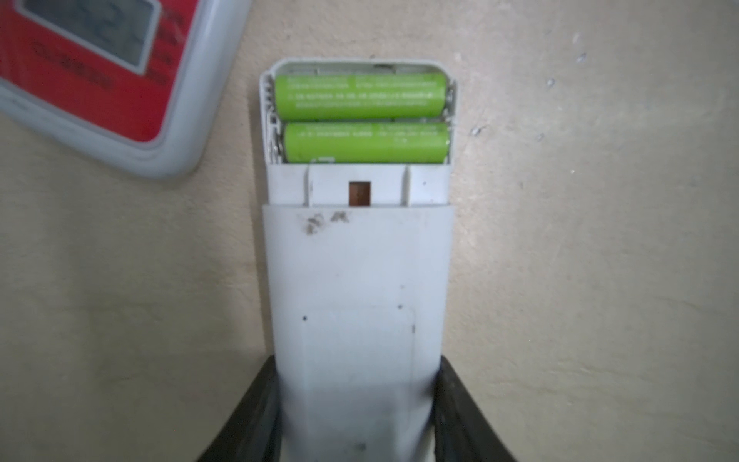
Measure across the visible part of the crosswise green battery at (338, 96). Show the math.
Actual size ≈ 4.3 cm
Opposite edges: (275, 98), (446, 95)
Size in the image = √((446 − 275)² + (98 − 95)²) = 171 px
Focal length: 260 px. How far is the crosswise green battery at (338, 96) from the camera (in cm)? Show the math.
Depth = focal length × actual size / size in the image = 260 × 4.3 / 171 = 6.5 cm
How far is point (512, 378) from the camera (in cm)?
10.3
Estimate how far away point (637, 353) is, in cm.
10.3
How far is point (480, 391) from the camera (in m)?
0.10
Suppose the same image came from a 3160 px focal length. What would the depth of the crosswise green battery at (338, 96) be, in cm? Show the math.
Depth = focal length × actual size / size in the image = 3160 × 4.3 / 171 = 79.5 cm
